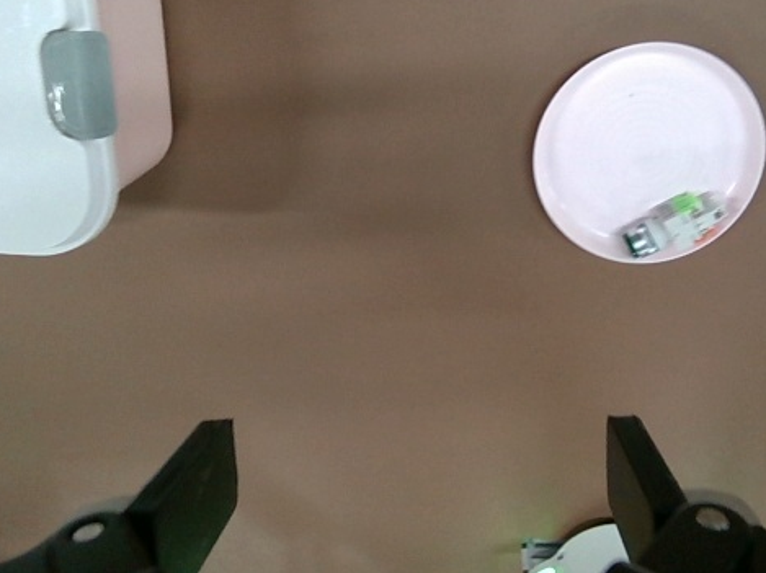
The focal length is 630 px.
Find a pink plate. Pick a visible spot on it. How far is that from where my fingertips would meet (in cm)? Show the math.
Where the fingertips would meet: pixel (420, 430), depth ≈ 16.4 cm
Pink plate: pixel (649, 118), depth ≈ 51.5 cm
Forward = object depth - fingertip depth = 51.5 - 16.4 = 35.1 cm
Right of the fingertips ≈ 16.3 cm
Down from the fingertips ≈ -12.6 cm
Straight-line distance = √(forward² + right² + down²) = √(35.1² + 16.3² + (-12.6)²) = 40.7 cm
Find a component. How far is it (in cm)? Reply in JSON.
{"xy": [673, 224], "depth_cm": 51.0}
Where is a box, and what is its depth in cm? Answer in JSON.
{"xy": [4, 53], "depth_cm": 38.0}
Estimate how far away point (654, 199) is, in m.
0.537
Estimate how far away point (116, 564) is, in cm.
9.4
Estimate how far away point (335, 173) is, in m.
0.553
